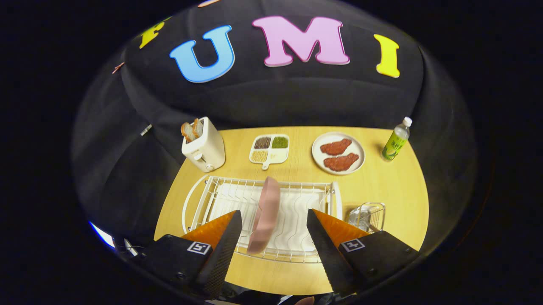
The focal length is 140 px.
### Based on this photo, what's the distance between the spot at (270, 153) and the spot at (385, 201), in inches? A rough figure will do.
roughly 19 in

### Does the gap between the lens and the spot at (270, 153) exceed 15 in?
yes

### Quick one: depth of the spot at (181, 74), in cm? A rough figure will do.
roughly 44 cm

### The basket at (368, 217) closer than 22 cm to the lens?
no

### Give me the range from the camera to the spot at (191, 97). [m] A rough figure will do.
roughly 0.57 m

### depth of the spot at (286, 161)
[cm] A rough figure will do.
roughly 51 cm

